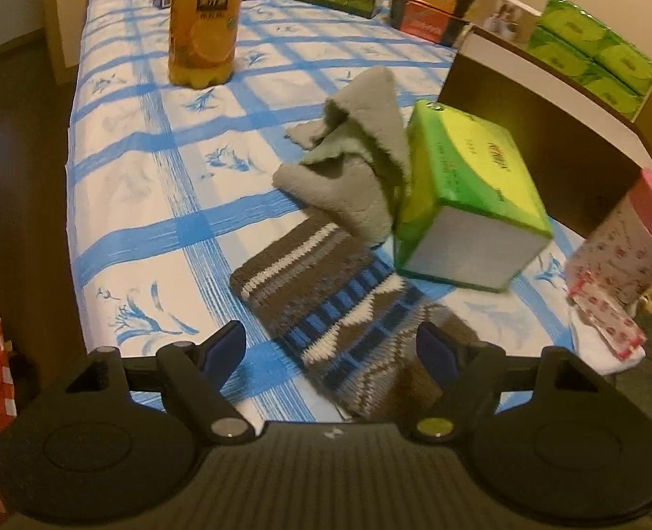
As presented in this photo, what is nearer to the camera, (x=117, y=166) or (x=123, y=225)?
(x=123, y=225)

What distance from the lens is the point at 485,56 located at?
0.443 metres

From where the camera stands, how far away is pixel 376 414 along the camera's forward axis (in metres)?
0.171

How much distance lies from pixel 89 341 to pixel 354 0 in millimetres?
850

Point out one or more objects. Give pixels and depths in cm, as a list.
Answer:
- fuzzy grey sock [357,170]: 24.3 cm
- green tissue box [469,207]: 19.9 cm
- juice bottle [204,14]: 29.2 cm
- bed [121,188]: 25.0 cm
- striped sock [338,315]: 20.3 cm

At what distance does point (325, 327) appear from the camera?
196 mm

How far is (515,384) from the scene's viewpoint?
3.38 inches

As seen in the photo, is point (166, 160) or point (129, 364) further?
point (166, 160)

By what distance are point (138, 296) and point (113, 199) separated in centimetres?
9.7

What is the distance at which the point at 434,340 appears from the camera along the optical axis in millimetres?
127

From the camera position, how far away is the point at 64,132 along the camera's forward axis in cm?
100.8

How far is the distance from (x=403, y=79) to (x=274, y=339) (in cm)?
44.9

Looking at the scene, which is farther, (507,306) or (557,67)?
(557,67)

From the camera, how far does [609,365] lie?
218 mm

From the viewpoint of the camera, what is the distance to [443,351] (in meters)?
0.118

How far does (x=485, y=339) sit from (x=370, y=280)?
0.103 metres

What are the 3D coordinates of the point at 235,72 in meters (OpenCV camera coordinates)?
(-0.121, -0.250, 0.399)

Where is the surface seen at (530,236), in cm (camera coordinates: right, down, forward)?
(13.9, -1.8, 21.0)
